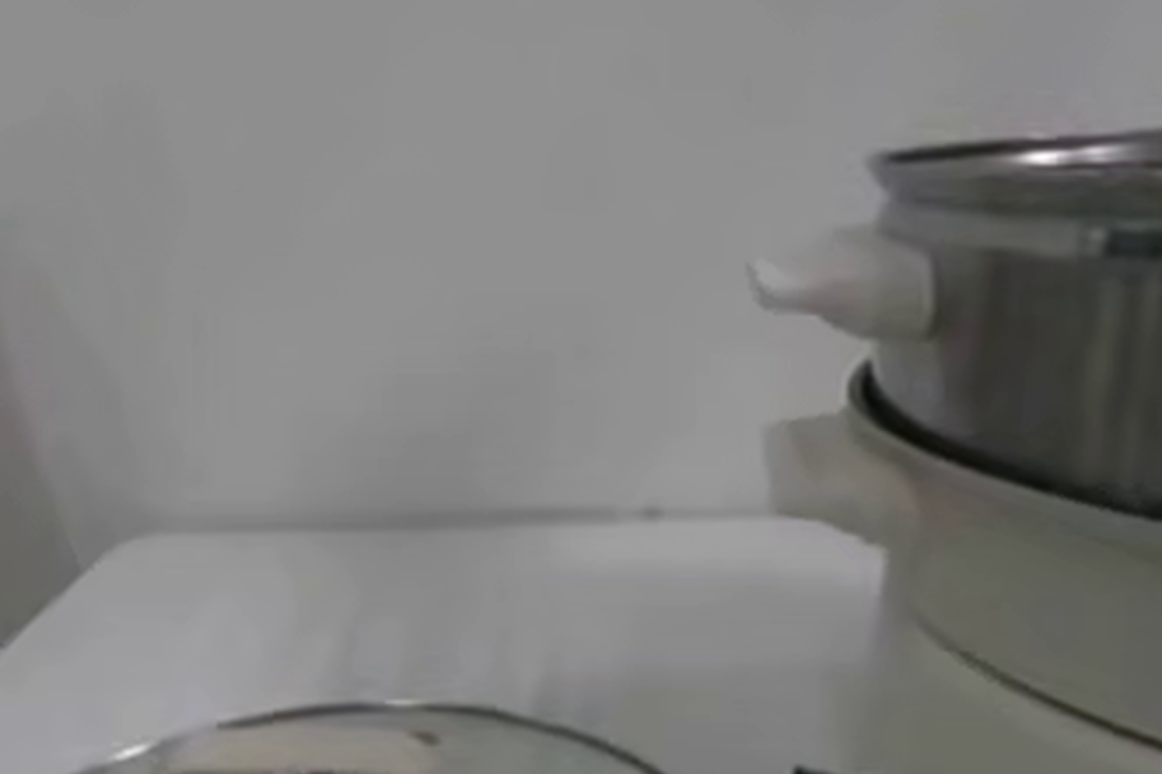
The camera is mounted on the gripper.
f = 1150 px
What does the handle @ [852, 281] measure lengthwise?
4.8 centimeters.
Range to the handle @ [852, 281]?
30.9 centimeters.
